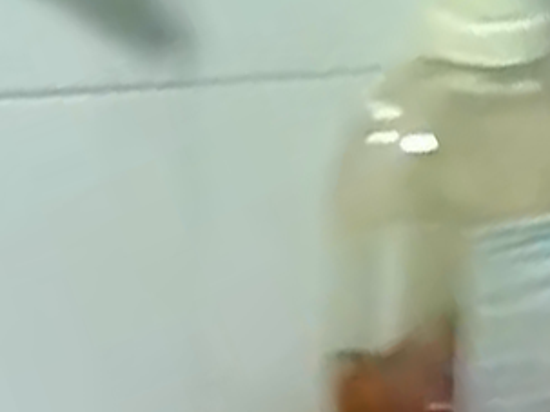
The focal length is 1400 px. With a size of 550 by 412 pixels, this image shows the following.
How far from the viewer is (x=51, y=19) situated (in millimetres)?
503

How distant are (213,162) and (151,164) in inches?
1.10

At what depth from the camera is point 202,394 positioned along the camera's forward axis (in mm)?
800

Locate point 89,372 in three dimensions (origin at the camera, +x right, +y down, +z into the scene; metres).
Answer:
(-0.102, 0.092, 0.765)

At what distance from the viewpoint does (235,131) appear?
23.87 inches

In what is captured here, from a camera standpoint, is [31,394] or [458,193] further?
[31,394]

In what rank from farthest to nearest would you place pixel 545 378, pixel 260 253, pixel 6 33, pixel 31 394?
pixel 31 394 → pixel 260 253 → pixel 545 378 → pixel 6 33

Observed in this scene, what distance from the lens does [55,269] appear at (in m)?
0.684

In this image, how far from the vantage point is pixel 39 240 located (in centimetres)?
66.3

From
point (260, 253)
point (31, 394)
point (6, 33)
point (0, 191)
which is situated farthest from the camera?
point (31, 394)

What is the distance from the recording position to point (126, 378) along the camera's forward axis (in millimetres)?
775

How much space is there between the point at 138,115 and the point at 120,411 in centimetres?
27.1

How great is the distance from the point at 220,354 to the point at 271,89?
235 mm

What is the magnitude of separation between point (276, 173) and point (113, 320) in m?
0.142

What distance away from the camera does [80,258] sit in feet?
2.236

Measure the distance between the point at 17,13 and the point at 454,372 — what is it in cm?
21.7

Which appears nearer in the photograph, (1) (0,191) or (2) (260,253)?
(1) (0,191)

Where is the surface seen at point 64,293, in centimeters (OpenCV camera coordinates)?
(-10.7, 4.4, 70.8)

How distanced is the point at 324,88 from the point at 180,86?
61 millimetres

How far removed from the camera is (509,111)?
51.6cm

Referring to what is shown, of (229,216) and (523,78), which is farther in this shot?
(229,216)

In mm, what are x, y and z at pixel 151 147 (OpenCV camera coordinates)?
(-53, -25, 604)

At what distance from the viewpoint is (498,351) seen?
55.0cm
